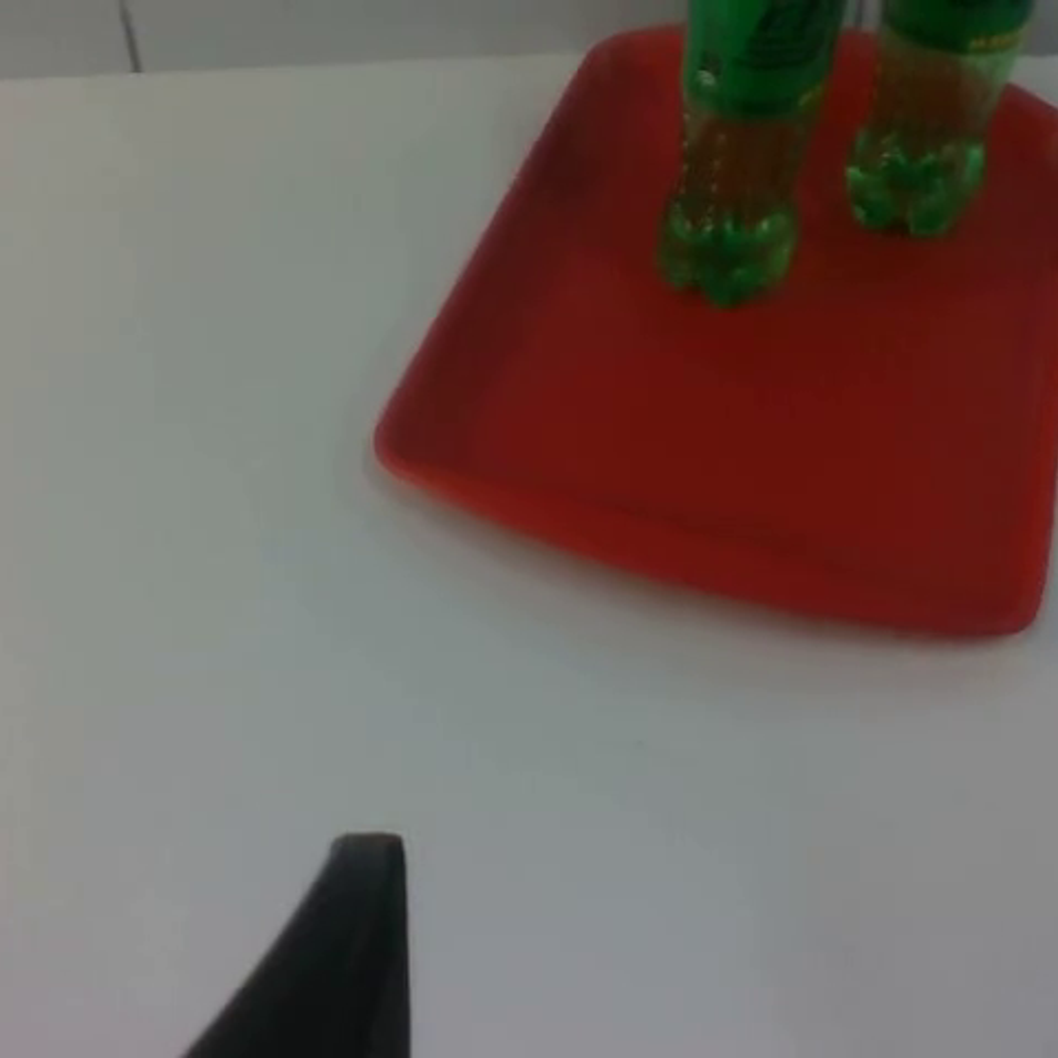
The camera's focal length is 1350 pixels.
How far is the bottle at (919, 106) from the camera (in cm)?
59.4
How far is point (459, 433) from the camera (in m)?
0.55
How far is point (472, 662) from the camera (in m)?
0.48
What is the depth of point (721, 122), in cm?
53.7
